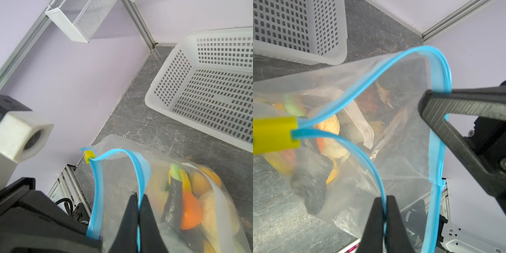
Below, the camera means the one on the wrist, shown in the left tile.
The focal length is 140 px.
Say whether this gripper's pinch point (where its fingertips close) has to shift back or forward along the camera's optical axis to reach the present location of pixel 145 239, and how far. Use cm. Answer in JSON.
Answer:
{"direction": "back", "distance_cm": 3.5}

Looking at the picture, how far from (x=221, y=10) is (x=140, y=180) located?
549 mm

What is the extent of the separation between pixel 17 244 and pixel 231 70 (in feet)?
1.769

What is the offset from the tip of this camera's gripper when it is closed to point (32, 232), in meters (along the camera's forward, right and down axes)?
(0.016, -0.075, 0.025)

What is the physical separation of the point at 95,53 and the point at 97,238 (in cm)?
62.7

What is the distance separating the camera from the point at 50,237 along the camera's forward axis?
11.4 centimetres

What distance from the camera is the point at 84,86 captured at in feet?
2.095

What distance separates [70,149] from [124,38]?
22.07 inches

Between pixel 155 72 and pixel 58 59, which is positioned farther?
pixel 155 72

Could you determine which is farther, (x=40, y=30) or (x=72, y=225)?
(x=40, y=30)

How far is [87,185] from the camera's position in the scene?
1.979 feet

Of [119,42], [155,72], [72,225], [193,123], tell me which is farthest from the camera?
[119,42]

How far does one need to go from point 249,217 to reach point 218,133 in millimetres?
171

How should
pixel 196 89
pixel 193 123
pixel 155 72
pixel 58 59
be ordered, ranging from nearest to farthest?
pixel 193 123 → pixel 196 89 → pixel 58 59 → pixel 155 72

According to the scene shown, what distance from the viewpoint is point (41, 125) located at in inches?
4.54

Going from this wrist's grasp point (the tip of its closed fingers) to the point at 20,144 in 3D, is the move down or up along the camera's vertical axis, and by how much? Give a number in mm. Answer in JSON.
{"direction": "up", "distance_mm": 36}

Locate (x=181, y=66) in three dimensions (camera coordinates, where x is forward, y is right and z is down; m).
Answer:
(0.462, 0.188, -0.193)

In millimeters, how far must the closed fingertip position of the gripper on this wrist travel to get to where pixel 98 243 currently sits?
60

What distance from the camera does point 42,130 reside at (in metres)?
0.122

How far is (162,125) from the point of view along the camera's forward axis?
0.486 m

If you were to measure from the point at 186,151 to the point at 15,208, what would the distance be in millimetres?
383

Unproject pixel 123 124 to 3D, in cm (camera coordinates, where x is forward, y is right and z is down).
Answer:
(61.2, -1.2, -0.8)

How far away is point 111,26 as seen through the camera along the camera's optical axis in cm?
60.8

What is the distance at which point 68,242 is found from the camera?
11.7 cm

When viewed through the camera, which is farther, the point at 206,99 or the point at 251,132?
the point at 206,99

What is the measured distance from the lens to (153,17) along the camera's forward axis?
593mm

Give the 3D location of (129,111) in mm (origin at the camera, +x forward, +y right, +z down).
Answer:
(621, 15, -63)
